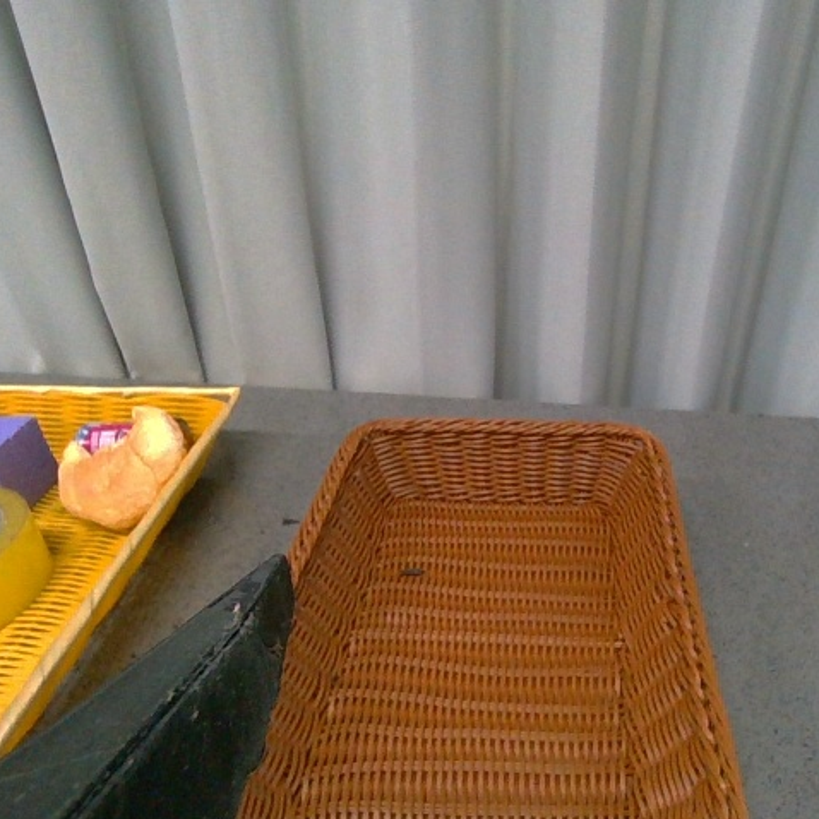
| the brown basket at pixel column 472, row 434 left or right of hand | Left. |
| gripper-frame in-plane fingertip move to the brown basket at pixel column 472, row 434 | Left 3.5 cm and down 20.6 cm. |
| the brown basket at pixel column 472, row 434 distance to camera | 53.0 cm. |
